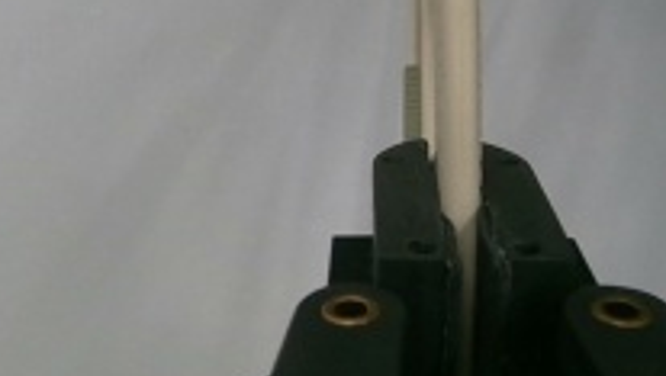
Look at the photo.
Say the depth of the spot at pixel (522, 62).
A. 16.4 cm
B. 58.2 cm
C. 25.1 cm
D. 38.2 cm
C. 25.1 cm
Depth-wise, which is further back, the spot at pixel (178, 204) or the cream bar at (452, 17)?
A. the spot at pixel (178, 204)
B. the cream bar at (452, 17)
A. the spot at pixel (178, 204)
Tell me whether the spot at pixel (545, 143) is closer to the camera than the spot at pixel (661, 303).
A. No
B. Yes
A. No
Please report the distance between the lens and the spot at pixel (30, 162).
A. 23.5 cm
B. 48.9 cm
A. 23.5 cm
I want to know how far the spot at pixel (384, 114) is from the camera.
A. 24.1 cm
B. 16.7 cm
A. 24.1 cm
